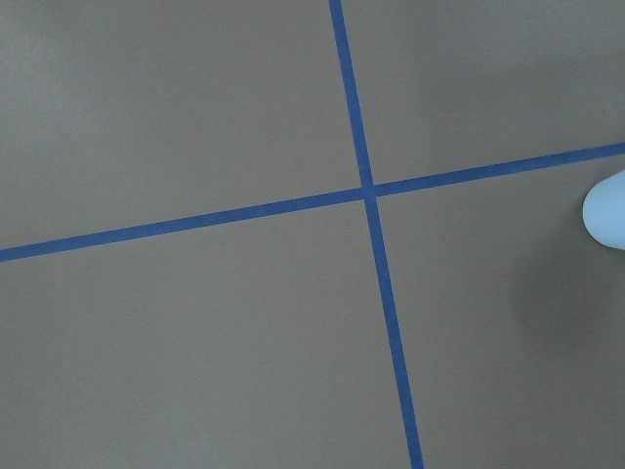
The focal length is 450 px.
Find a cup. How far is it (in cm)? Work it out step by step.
Location: (607, 210)
Edges: (603, 180), (603, 245)
Span in the image = 245 - 180 = 65 px
Real span ~ 5.1 cm
Distance from the camera = focal length * real span / span in the image = 450 * 5.1 / 65 = 35.3 cm
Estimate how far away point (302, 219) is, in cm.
37.9
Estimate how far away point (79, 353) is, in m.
0.38
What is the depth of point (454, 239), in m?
0.38
